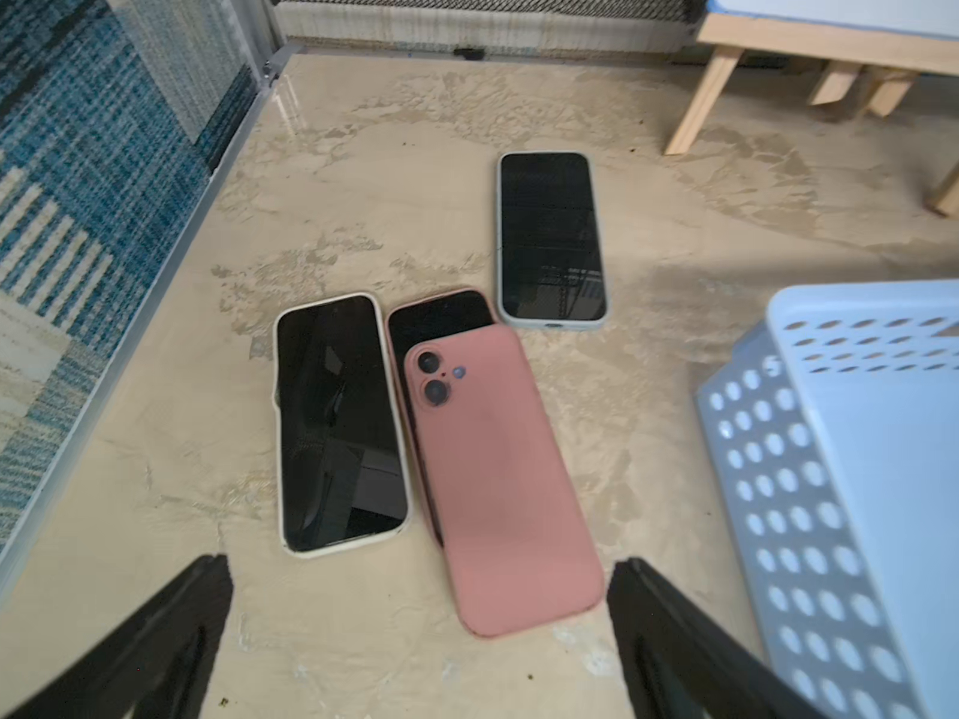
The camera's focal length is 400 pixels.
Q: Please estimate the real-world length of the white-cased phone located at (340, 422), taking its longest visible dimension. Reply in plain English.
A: I'd guess 14.7 centimetres.
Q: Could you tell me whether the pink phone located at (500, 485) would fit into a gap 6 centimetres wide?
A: No
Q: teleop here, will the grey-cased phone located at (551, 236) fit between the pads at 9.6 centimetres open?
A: Yes
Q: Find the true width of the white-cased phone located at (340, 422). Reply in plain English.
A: Somewhere near 7.3 centimetres.
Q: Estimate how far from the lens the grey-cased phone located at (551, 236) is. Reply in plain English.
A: About 28.7 centimetres from the camera.
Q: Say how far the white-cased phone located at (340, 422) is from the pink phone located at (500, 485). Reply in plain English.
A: ~10.1 centimetres
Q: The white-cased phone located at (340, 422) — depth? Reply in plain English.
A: Approximately 24.8 centimetres.
